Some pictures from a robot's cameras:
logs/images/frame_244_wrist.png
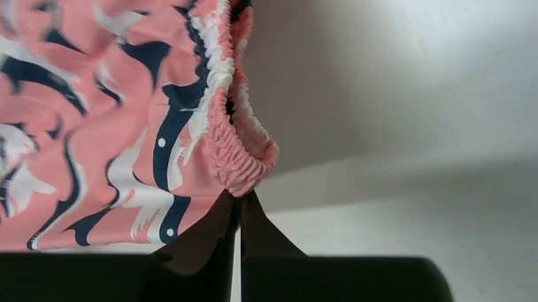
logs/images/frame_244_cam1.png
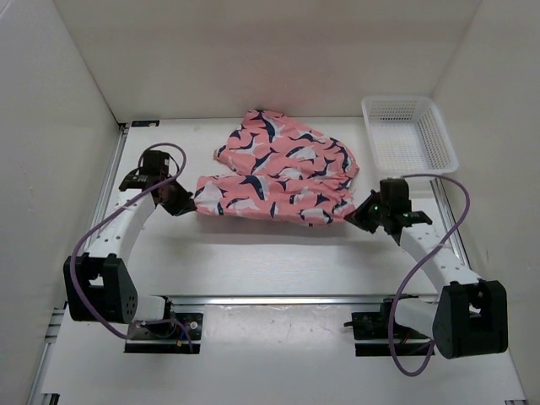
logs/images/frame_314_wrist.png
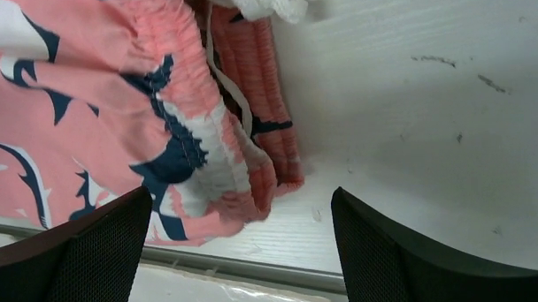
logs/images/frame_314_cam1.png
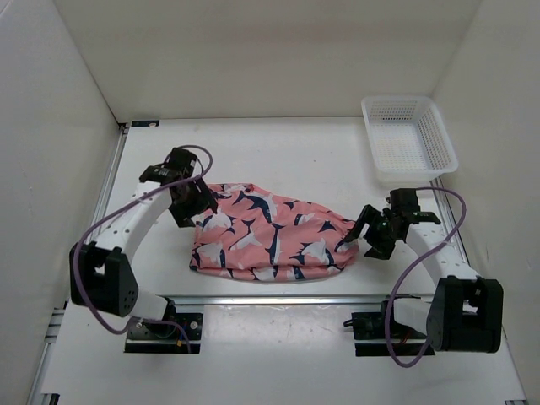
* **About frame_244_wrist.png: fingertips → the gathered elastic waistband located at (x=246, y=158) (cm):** 2.7
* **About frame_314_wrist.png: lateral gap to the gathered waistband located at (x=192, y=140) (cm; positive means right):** -2.0
